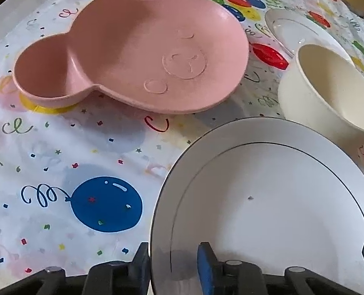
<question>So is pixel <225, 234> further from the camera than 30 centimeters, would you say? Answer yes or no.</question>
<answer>No.</answer>
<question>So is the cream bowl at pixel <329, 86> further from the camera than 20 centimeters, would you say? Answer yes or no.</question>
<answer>Yes.</answer>
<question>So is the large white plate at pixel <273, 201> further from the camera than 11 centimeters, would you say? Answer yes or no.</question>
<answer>Yes.</answer>
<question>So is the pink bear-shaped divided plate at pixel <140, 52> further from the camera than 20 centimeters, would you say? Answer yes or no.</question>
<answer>Yes.</answer>
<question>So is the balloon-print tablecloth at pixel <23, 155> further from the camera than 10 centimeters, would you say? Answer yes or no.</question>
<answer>Yes.</answer>
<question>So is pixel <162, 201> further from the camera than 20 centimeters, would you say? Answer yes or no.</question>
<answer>No.</answer>
